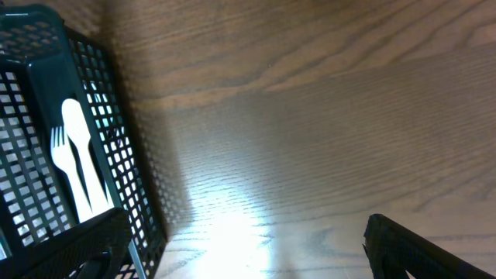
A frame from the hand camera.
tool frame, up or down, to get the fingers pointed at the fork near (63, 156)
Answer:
down
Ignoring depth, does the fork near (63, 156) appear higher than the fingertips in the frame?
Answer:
yes
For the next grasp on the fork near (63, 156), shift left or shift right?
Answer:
left
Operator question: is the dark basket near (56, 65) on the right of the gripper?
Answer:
no
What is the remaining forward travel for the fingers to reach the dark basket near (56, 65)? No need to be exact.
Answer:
~22 cm
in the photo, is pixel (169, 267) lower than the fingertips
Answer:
yes
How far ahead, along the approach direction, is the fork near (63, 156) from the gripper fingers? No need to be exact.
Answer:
~19 cm
